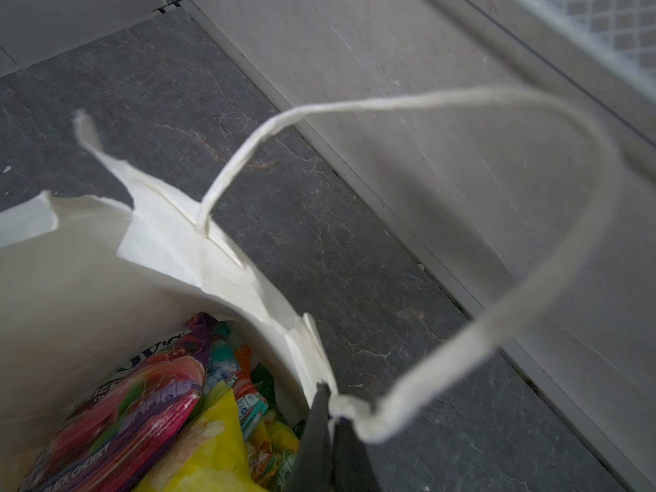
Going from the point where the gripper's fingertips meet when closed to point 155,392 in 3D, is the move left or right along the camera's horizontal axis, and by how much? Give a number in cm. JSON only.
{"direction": "left", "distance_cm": 11.3}

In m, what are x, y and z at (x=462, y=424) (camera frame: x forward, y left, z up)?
(0.299, -0.149, -0.184)

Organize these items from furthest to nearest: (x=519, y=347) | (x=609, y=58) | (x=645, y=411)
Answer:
(x=519, y=347)
(x=645, y=411)
(x=609, y=58)

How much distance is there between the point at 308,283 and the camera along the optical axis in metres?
0.336

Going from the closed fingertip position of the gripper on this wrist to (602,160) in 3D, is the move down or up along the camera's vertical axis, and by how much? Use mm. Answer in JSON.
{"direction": "up", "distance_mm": 104}

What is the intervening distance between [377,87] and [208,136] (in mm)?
246

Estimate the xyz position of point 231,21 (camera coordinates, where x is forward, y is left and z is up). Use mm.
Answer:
(446, 154, 339)

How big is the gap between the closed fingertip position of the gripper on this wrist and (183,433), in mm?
130

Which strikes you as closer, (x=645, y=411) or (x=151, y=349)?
(x=151, y=349)

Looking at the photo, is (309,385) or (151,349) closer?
(309,385)

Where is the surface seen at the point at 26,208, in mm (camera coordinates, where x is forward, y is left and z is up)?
(107, 114, 13)

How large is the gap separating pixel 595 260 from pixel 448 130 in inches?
6.21

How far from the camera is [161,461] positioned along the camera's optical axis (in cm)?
15.9

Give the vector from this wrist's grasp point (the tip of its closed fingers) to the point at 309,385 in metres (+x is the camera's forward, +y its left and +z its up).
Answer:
(0.006, 0.007, 0.003)

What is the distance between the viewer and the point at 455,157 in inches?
10.45

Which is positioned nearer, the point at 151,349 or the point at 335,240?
the point at 151,349

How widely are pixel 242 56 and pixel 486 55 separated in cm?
40.8

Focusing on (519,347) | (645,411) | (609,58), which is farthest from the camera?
(519,347)

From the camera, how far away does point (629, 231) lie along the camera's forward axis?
0.626ft

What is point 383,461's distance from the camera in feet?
0.922

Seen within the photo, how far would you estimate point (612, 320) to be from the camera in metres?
0.236

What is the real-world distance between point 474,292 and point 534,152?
18.9 centimetres

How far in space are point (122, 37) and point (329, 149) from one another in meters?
0.378

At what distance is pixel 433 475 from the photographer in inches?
11.05

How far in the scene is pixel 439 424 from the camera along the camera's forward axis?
29.7cm

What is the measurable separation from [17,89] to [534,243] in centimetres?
67.3

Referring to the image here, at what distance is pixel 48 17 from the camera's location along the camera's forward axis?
17.63 inches
